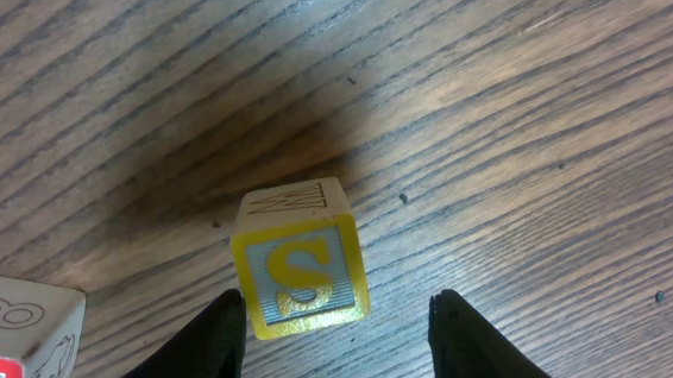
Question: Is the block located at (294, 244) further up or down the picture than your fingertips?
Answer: up

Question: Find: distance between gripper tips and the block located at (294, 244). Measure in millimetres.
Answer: 20 mm

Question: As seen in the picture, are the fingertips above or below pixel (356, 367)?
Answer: above

